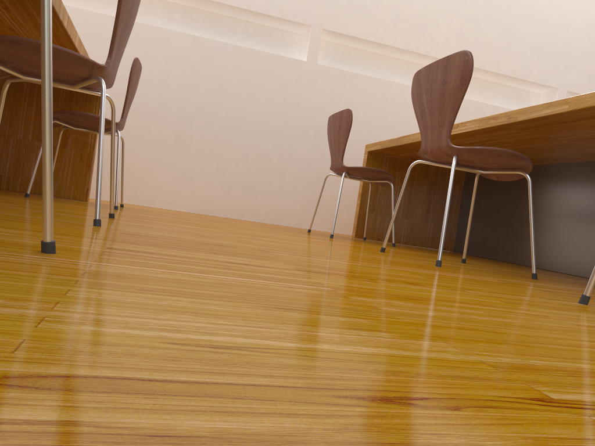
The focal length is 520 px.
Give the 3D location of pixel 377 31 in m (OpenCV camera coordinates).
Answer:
(0.60, -1.44, 3.88)

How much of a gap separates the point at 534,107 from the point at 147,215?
1.54 meters

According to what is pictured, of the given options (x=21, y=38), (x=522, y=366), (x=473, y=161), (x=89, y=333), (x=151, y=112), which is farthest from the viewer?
(x=151, y=112)

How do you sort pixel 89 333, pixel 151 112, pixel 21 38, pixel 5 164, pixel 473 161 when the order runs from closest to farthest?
1. pixel 89 333
2. pixel 21 38
3. pixel 473 161
4. pixel 5 164
5. pixel 151 112

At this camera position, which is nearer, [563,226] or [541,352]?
[541,352]

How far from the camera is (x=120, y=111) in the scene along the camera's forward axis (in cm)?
343

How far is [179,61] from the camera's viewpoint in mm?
3512

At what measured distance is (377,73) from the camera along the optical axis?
13.5ft

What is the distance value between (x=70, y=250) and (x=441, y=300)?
0.54 meters

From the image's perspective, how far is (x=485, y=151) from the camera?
1646 millimetres

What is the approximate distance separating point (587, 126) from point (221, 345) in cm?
190

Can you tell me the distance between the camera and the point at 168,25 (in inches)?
145

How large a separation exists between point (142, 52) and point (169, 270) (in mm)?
3152

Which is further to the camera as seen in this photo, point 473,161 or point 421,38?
point 421,38

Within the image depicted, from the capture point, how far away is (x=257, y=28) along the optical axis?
3.86m

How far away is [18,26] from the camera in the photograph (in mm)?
1640

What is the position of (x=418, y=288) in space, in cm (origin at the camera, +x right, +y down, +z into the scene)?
(21, 11, 88)

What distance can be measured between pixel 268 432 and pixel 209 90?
3.55 meters

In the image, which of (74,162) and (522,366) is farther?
(74,162)

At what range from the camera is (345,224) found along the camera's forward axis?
12.8 feet

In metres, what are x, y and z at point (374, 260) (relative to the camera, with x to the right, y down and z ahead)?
(0.22, 0.10, 1.44)

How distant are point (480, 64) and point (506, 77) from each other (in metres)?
0.30

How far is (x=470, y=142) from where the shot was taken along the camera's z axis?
8.10 ft
